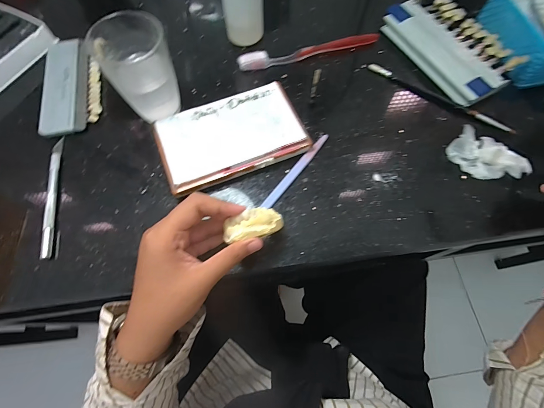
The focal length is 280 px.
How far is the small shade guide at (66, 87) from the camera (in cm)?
34.5
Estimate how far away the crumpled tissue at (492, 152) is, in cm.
30.4
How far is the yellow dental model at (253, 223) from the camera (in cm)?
24.1
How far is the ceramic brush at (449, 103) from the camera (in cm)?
34.2
